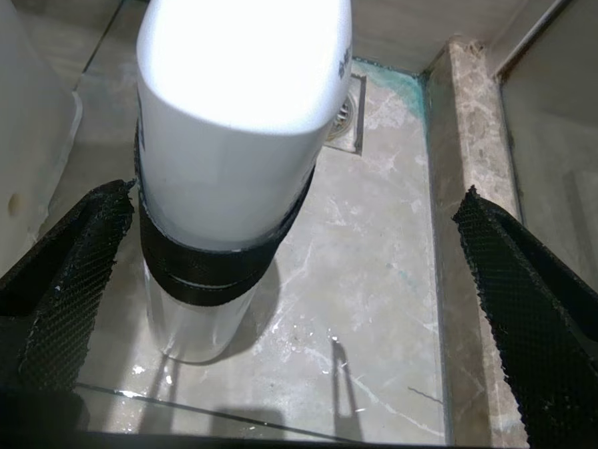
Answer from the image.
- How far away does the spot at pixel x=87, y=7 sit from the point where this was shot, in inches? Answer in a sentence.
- The distance between the lens and the spot at pixel x=87, y=7 is 15.9 in.
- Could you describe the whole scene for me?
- A white object with a black band around it and a clear lower part is seen from above, between two dark, textured gripper fingers. Below is a wet, grey marble-look tiled floor with a drain near the back. A raised brownish stone edge runs along the right side.
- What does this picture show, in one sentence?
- It shows a gripper's view of a white object with a black band above a wet tiled floor with a drain and a raised stone edge.
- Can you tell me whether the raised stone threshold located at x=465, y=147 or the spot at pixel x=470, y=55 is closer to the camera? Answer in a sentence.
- Of the raised stone threshold located at x=465, y=147 and the spot at pixel x=470, y=55, the camera is closer to the raised stone threshold located at x=465, y=147.
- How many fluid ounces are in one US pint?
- 16 fluid ounces
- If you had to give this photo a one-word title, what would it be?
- Washroom
